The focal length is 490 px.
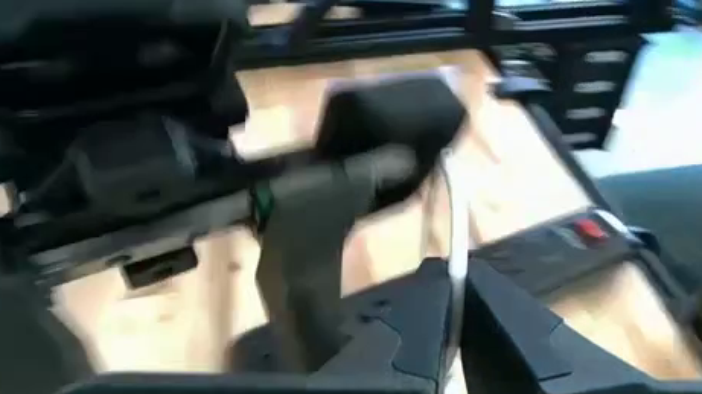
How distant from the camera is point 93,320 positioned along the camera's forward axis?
1.184 ft

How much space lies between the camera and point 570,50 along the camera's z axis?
0.624 meters

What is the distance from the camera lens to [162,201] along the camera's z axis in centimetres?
13.3

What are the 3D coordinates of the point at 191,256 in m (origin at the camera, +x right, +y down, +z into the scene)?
(-0.048, 0.018, 0.156)

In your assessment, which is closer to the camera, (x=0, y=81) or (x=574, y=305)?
(x=0, y=81)

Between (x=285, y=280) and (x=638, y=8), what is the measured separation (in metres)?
0.661

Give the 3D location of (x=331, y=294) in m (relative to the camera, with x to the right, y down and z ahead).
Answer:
(-0.006, 0.029, 0.151)

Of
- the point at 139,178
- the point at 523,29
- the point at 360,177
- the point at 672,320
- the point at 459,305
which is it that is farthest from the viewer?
the point at 523,29

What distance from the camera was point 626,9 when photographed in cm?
60.8

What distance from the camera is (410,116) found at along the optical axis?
151 millimetres

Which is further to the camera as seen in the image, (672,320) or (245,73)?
(245,73)

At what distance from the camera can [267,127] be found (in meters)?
0.536

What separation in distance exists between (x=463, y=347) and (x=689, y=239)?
381 mm

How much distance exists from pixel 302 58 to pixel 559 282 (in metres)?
0.438

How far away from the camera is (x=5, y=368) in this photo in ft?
0.376

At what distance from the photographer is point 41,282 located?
0.120m

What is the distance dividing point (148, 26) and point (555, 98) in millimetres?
659

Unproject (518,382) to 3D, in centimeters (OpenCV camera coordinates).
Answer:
(2.2, 2.4, 6.1)

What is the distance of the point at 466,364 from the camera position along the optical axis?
0.089m

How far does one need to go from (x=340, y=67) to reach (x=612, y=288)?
0.422 metres

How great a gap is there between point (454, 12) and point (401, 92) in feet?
1.761

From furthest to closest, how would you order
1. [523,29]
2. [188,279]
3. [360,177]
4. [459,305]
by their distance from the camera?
1. [523,29]
2. [188,279]
3. [360,177]
4. [459,305]

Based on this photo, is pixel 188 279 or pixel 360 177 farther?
pixel 188 279
